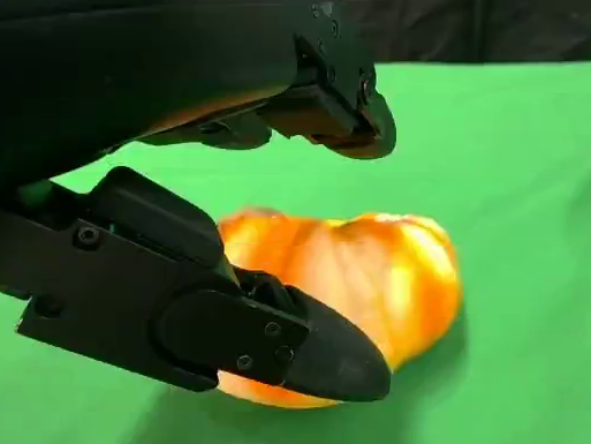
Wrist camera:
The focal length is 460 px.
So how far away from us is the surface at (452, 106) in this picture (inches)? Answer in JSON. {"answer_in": 14.9}
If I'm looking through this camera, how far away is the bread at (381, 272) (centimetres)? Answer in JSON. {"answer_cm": 14.1}
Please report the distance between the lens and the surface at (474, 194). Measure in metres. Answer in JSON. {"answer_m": 0.251}
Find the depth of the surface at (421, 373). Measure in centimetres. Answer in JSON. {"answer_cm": 15.5}
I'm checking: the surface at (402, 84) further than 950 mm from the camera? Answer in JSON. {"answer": false}
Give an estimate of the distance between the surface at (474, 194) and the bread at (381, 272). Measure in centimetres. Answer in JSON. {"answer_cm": 13.6}
